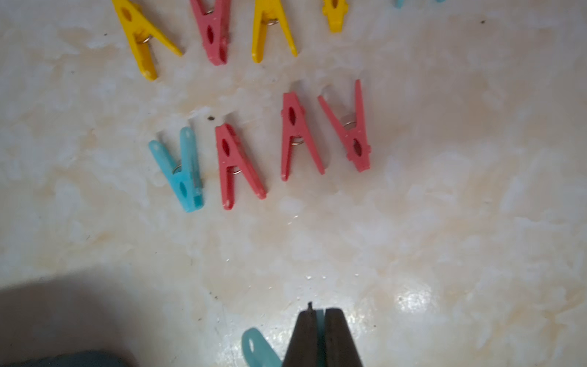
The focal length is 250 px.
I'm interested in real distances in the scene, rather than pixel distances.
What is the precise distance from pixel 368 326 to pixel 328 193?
0.098 metres

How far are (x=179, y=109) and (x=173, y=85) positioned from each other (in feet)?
0.055

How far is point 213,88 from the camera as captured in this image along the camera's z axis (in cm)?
19.1

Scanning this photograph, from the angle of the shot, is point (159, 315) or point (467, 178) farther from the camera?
point (159, 315)

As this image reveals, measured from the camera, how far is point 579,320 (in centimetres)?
15.1

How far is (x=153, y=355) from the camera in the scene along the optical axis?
21.3cm

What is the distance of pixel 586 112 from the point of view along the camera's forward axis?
14.4 centimetres

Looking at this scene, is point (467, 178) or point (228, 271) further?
point (228, 271)

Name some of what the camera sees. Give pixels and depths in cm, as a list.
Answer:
- light-blue clothespin (259, 355): 19.3 cm

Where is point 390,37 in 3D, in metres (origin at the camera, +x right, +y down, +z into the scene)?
(0.067, -0.093, 0.165)

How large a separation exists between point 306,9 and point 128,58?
0.138 m

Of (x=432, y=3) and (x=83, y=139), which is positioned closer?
(x=432, y=3)

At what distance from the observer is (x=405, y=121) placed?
16.6cm

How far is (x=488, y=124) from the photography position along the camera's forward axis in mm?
156

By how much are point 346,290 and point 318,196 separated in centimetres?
6.9

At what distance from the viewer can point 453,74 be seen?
159 millimetres

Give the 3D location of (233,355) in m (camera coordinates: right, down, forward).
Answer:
(-0.046, 0.128, 0.199)

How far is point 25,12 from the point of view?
0.216m
